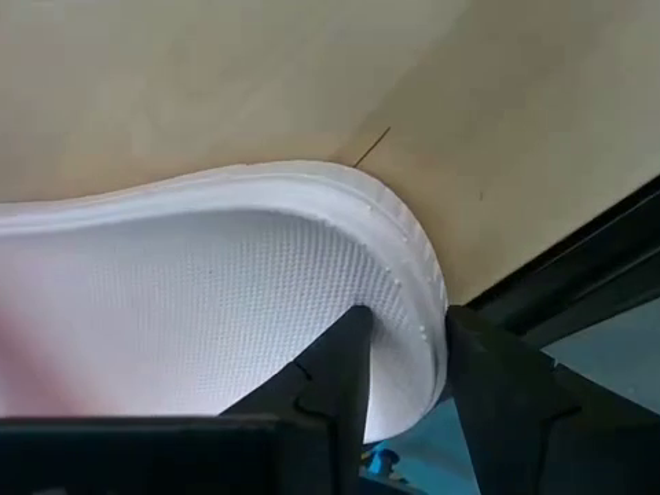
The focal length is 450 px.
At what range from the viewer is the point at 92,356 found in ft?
0.532

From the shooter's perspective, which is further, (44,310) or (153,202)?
(44,310)

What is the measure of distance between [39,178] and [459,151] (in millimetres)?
142

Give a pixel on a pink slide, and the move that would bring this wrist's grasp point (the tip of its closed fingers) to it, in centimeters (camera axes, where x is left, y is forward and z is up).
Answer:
[180,288], offset (6.3, 2.3, 0.9)

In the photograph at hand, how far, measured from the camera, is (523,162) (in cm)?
10.1

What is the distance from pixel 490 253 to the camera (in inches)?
4.53

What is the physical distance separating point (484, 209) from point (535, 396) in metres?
0.059

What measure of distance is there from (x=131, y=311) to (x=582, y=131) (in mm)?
135

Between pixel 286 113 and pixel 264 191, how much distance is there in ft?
0.082

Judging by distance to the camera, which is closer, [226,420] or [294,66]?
[226,420]

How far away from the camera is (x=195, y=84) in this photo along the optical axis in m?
0.122

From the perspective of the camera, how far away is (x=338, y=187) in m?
0.102

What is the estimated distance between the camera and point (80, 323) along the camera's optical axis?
15.4cm

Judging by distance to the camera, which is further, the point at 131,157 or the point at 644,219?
the point at 131,157

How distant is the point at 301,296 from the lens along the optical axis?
11.7cm

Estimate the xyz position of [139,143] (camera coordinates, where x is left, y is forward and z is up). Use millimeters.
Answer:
(56, 139, 31)

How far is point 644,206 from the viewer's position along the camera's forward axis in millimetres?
92

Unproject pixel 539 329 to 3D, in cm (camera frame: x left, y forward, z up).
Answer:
(-5.7, 11.5, -2.2)
